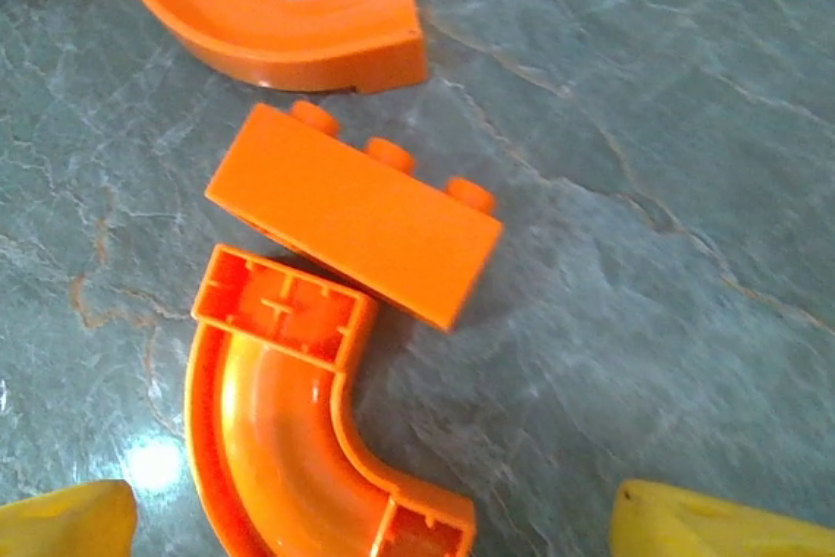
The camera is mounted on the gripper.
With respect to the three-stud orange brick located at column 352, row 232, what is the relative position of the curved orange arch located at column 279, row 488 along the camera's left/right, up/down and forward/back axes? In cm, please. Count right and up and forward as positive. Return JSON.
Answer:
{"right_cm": -1.5, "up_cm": -4.7, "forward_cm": 1.4}
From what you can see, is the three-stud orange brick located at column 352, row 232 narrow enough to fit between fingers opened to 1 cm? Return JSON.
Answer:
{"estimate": false}
